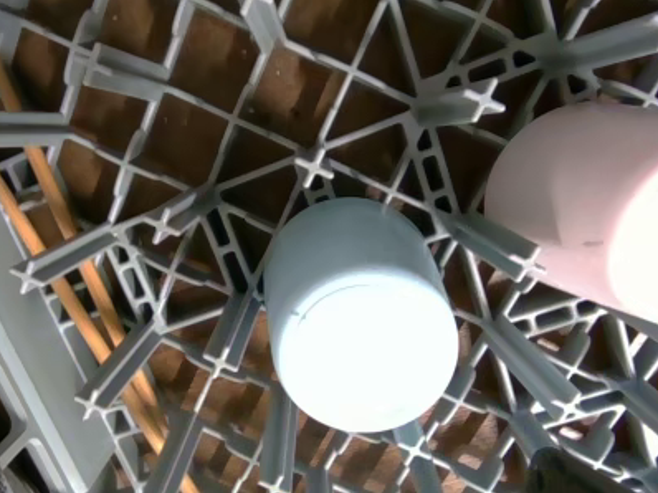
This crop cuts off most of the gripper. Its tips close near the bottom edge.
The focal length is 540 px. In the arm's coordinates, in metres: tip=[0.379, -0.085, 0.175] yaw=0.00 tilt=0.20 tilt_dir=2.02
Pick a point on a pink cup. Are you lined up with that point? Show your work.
Pink cup: pixel (643, 189)
Going straight down, the gripper lands at: (277, 328)
Gap right in the image ≈ 0.100 m
Gap up in the image ≈ 0.045 m
Image right, in the arm's axes = (cos(yaw), sin(yaw)) = (cos(0.00), sin(0.00)) = (1.000, 0.000)
Image up, in the arm's axes = (-sin(yaw), cos(yaw)) = (0.000, 1.000)
Move = gap right · image right + gap up · image up = 0.100 · (1.000, 0.000) + 0.045 · (0.000, 1.000) = (0.100, 0.045) m
New position = tip + move = (0.379, -0.085) + (0.100, 0.045) = (0.479, -0.040) m
Distance to move = √(0.100² + 0.045²) = 0.110 m
Lined up (within 0.02 m)? 0.110 ≥ 0.02, so no
